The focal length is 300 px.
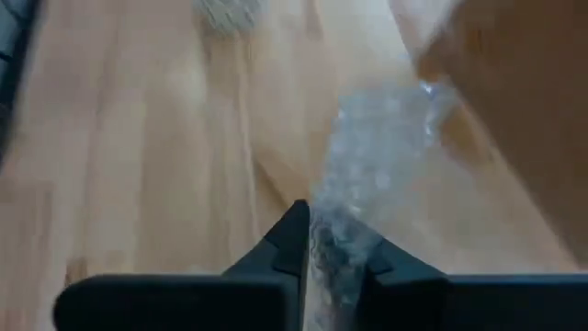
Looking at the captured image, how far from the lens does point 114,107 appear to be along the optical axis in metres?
0.25

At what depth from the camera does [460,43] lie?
0.30m

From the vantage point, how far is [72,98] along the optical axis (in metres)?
0.25

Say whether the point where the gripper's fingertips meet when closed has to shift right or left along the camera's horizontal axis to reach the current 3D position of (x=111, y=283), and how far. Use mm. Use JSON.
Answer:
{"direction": "left", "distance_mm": 32}

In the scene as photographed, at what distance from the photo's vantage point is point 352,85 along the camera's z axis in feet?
0.96

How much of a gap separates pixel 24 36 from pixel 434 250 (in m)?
0.40

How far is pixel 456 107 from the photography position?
29.9cm

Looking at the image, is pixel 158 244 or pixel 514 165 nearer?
pixel 158 244

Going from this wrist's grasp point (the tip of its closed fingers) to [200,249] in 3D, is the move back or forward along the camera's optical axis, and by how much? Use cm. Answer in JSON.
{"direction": "forward", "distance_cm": 10.5}

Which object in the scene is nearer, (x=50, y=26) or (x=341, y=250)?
(x=341, y=250)

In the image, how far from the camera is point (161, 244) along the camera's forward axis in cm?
21.2

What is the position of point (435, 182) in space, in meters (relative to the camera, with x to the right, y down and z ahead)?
(0.125, 0.014, 0.261)

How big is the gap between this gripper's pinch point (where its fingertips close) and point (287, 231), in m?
0.03

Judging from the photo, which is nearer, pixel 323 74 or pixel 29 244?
pixel 29 244

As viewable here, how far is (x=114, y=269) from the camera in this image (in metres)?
0.20

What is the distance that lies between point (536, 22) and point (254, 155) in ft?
0.80

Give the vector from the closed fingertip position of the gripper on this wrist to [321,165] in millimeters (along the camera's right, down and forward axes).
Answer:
(12, -19, 143)

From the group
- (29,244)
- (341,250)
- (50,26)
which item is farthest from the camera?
(50,26)

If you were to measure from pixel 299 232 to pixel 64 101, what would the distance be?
26.3cm

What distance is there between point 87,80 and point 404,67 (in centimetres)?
30.1

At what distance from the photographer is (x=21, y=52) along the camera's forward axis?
0.26 metres

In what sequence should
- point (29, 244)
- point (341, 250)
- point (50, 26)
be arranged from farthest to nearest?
point (50, 26), point (29, 244), point (341, 250)

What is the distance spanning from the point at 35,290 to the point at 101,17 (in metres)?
0.24

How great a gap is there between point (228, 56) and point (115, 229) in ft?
0.59

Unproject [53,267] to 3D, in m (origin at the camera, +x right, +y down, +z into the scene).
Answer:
(-0.161, 0.067, 0.197)

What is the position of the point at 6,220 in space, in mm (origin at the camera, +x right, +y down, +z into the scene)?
(-199, 37, 204)

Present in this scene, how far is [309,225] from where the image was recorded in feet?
0.28
